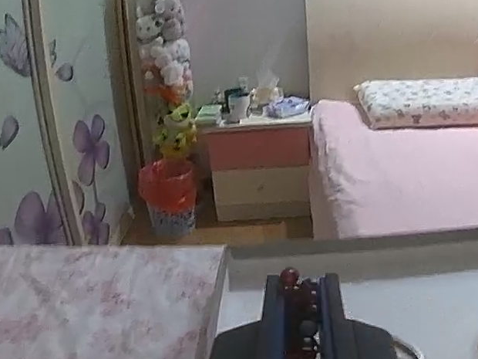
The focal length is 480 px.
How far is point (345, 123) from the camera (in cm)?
191.3
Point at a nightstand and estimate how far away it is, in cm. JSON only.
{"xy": [258, 156], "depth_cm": 203.9}
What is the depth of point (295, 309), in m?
0.12
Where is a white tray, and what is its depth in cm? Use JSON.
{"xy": [425, 289], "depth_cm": 39.6}
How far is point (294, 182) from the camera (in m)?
2.08
